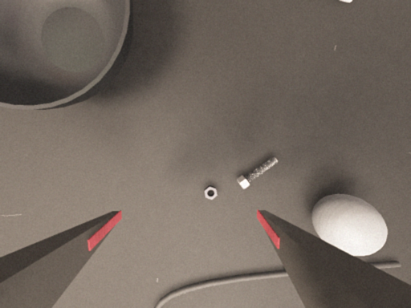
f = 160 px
The surface at (408,90) lies at roughly 7.2 inches from the camera.
From where the picture was taken, the ball at (349,224) is about 5.5 inches away.
The distance from the camera to the surface at (399,233) is 7.8 inches.
The camera is separated from the nut at (210,196) by 7.1 inches.
